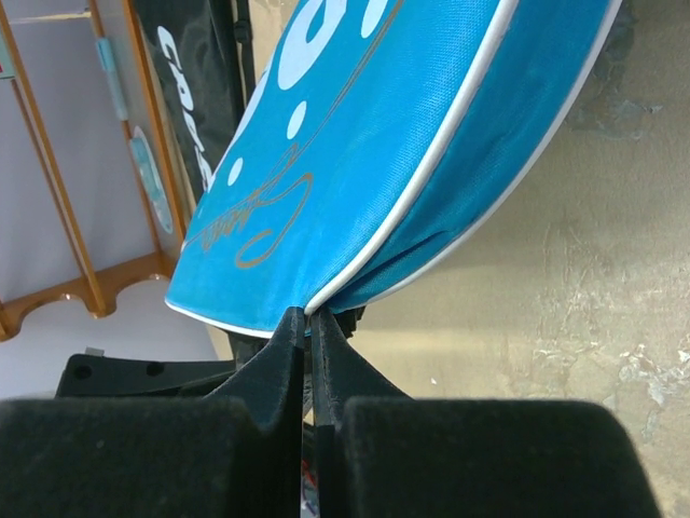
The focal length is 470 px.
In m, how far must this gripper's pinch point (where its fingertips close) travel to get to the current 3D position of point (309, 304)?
0.012

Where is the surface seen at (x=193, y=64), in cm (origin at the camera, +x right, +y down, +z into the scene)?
(-15.1, -19.3, 45.8)

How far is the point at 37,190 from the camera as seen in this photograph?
74.4 cm

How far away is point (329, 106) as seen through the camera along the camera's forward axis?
19.3cm

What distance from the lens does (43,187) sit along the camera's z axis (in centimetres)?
74.9

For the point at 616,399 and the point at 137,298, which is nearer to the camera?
the point at 616,399

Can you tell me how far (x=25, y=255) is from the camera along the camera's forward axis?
2.400 ft

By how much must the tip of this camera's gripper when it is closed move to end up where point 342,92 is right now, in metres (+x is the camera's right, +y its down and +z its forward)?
(0.010, -0.084, 0.038)

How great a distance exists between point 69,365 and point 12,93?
2.379ft

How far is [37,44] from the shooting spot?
74.8 cm

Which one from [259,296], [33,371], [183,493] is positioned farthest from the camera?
[33,371]

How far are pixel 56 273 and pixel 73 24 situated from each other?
43.1 cm

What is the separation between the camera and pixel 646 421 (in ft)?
0.786

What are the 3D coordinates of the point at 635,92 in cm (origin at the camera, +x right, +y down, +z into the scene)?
(11.6, -6.7, 19.6)

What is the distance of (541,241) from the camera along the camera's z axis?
0.251m

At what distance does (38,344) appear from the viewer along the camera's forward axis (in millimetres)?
729

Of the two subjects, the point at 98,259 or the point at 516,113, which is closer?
the point at 516,113

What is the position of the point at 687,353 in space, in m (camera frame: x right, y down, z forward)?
(0.151, 0.042, 0.215)

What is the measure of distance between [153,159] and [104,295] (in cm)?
23.4

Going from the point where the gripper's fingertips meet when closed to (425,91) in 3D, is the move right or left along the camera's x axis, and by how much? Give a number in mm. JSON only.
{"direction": "right", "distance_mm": 33}

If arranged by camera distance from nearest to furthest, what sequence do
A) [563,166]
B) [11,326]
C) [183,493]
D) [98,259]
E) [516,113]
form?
[183,493] → [516,113] → [563,166] → [11,326] → [98,259]

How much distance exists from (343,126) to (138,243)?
76.5 cm

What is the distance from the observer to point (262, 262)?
186mm

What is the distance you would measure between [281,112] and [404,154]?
139 mm

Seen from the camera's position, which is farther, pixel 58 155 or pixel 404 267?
pixel 58 155

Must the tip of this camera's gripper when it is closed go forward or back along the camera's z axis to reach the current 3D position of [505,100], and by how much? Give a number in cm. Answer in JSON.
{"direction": "back", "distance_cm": 3.4}
